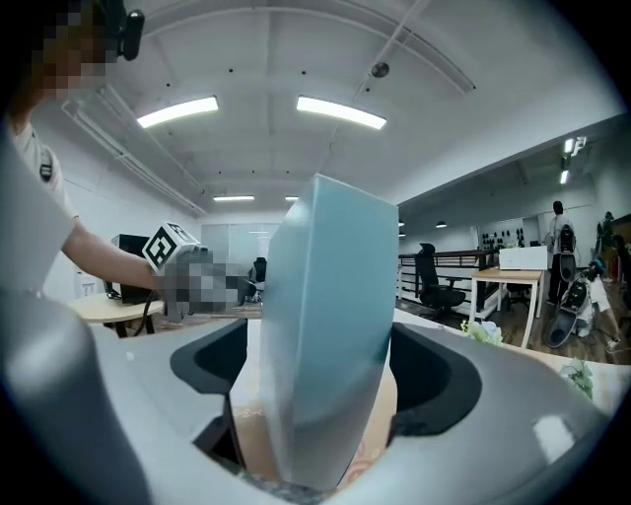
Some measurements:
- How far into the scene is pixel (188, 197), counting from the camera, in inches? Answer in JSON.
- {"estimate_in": 141.6}
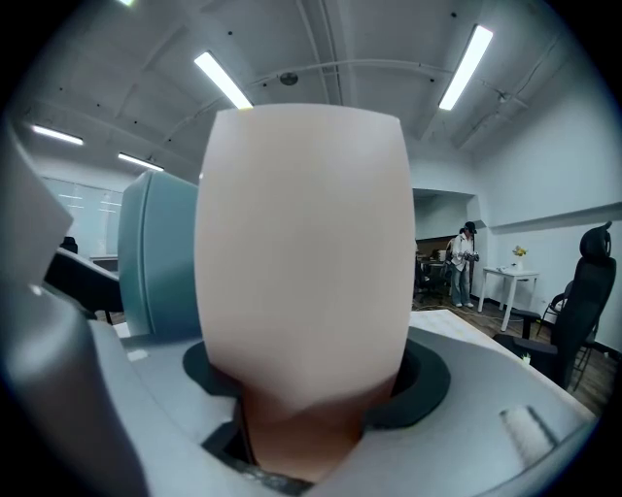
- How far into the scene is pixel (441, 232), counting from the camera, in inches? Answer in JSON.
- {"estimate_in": 132.0}
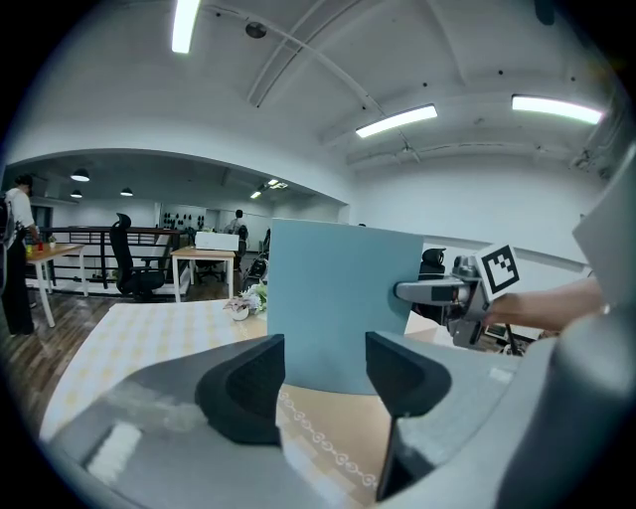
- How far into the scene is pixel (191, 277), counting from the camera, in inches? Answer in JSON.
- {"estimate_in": 88.6}
